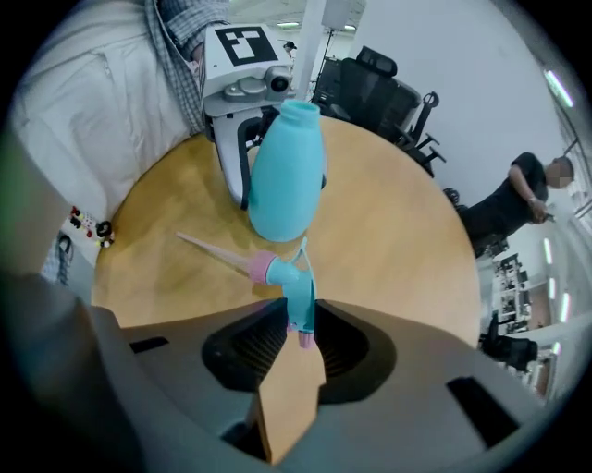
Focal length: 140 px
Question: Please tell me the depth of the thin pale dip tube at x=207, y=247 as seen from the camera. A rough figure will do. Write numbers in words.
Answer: six inches

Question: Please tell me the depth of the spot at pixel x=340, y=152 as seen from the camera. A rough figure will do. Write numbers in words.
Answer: thirteen inches

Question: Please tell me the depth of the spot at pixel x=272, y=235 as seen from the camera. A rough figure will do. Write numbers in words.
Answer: six inches

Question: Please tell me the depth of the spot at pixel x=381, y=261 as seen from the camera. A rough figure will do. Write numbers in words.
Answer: nine inches

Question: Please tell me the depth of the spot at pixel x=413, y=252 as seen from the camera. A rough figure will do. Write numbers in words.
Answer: ten inches

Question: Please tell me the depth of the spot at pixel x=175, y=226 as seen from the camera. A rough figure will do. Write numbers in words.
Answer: six inches

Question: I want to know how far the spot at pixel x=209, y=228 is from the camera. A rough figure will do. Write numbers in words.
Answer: seven inches

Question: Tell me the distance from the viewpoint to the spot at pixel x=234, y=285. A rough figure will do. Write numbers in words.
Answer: six inches

